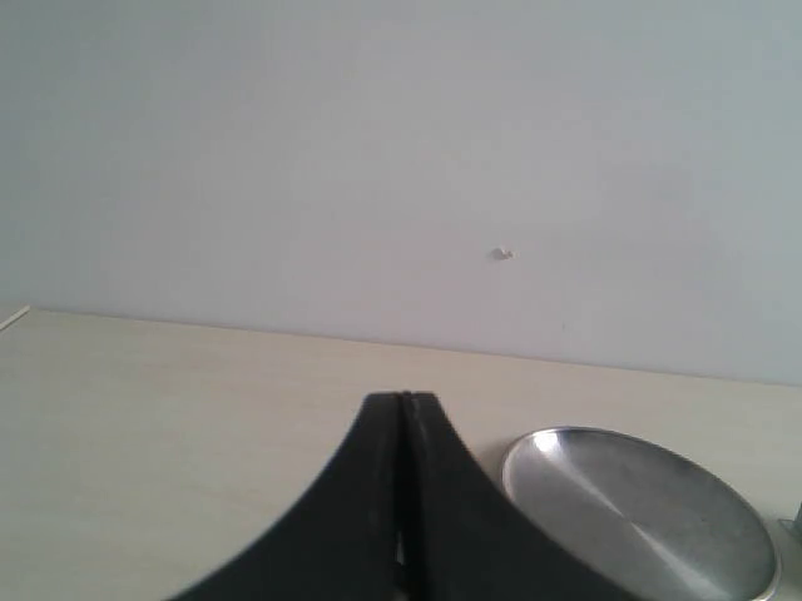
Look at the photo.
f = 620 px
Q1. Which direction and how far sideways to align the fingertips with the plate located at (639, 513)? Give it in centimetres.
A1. right 18.2 centimetres

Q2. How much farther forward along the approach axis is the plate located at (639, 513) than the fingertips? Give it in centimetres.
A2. ~27.9 centimetres

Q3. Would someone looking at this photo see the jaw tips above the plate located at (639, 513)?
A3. yes

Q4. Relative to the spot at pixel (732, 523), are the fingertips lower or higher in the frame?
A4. higher

